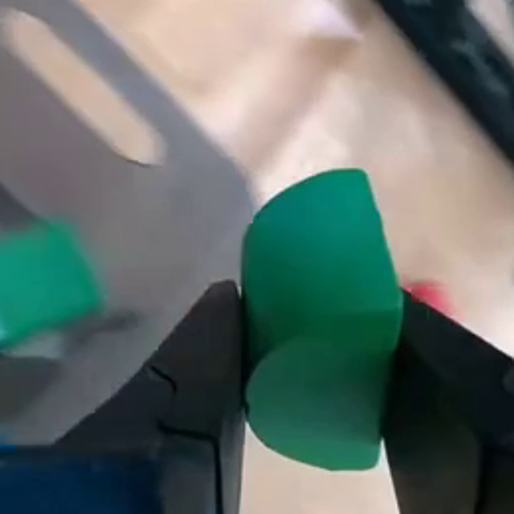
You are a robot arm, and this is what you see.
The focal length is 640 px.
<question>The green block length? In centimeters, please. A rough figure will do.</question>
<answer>5 cm</answer>
